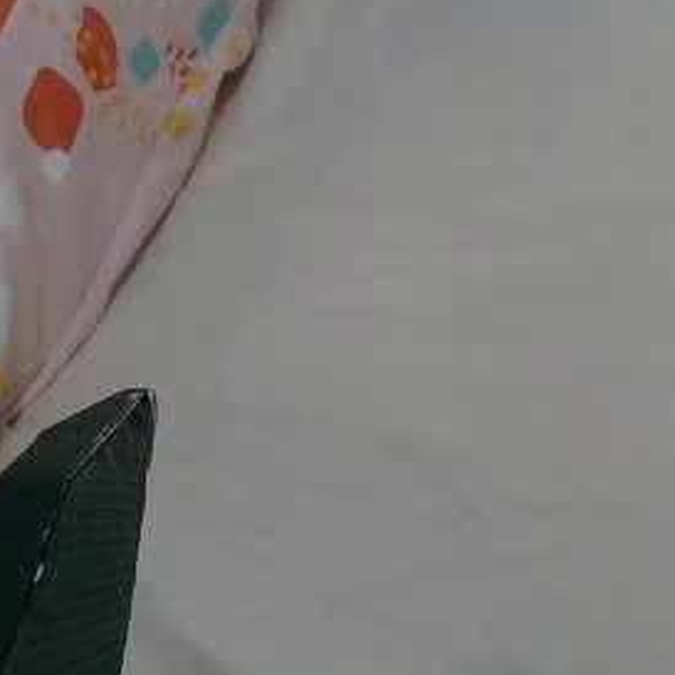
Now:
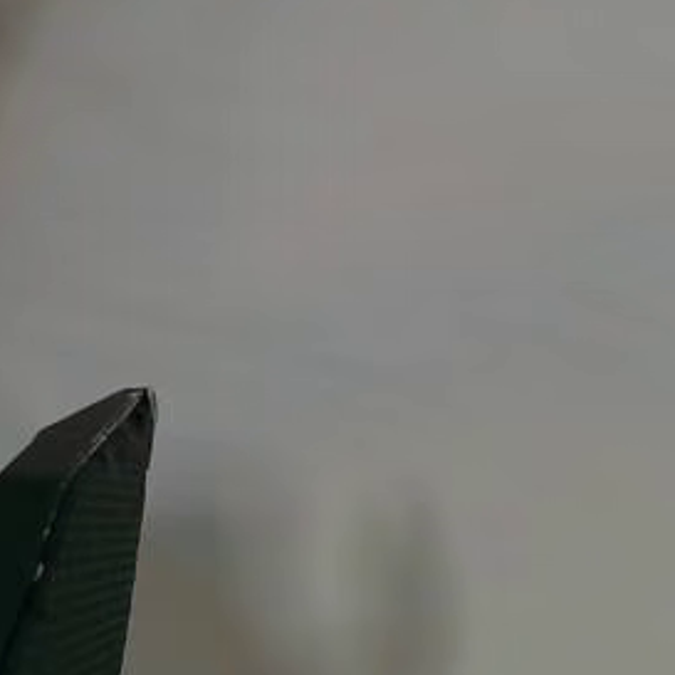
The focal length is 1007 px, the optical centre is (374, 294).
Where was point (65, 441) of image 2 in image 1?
on the gripper
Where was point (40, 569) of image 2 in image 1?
on the gripper
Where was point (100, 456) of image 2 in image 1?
on the gripper
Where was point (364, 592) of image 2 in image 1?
out of view
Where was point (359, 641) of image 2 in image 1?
out of view
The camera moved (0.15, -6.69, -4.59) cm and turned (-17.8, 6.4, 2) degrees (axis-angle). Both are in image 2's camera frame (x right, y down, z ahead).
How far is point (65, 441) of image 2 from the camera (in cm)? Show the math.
Same point in image 1: it moves with the camera, so can't triangulate
Depth ~ 9.1 cm
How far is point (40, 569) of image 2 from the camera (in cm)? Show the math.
Same point in image 1: it moves with the camera, so can't triangulate
Depth ~ 7.6 cm
